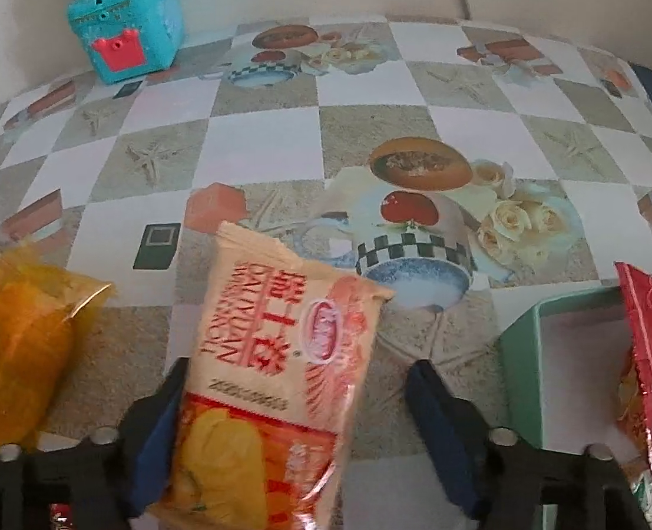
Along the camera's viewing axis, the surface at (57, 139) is 211 mm out.
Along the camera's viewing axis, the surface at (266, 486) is 79 mm out.
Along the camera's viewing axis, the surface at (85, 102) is 234 mm out.
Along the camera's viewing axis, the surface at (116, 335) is 135 mm out.
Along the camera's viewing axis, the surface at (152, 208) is 168 mm out.
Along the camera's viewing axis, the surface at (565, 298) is 106 mm out.
